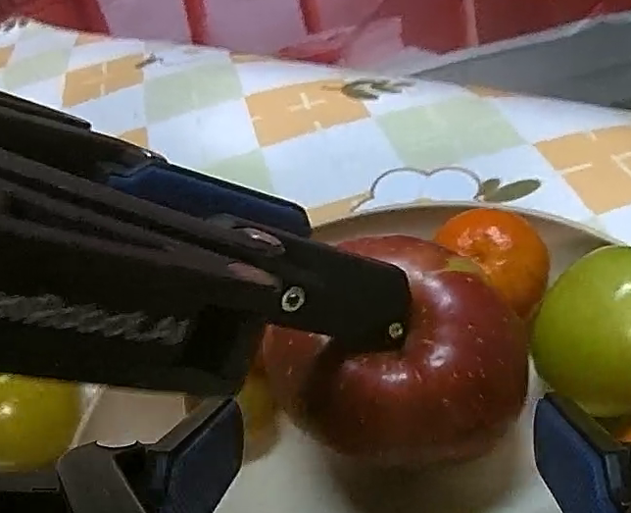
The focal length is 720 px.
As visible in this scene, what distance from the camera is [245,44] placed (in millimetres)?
854

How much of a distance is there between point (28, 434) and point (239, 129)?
19.6 cm

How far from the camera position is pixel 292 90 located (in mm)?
386

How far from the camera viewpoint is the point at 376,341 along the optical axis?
0.163m

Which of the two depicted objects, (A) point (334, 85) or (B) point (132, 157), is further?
(A) point (334, 85)

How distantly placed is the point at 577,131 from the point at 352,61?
2.020ft

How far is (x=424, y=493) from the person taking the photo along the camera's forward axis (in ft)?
0.655

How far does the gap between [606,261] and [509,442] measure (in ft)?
0.197

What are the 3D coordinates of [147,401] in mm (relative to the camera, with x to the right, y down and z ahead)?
(-55, 47, 233)

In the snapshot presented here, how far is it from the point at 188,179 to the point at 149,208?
6.0cm

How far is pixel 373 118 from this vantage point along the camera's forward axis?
1.142 feet

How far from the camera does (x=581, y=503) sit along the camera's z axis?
0.106 meters

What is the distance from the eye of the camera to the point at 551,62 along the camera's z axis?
3.072 feet

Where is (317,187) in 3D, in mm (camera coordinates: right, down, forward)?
(1, -30, 318)

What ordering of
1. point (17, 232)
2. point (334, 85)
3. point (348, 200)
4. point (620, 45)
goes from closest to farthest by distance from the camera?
point (17, 232), point (348, 200), point (334, 85), point (620, 45)

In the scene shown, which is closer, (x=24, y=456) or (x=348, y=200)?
(x=24, y=456)

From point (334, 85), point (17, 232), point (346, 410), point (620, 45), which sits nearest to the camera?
point (17, 232)

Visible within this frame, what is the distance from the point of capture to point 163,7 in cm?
80.5

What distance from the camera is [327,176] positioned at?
0.323 m

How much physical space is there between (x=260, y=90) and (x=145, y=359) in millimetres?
311

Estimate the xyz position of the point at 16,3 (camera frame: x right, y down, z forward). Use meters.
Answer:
(-0.350, -0.285, 0.758)

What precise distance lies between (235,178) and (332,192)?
0.051m

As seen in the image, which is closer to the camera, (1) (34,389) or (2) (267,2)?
(1) (34,389)
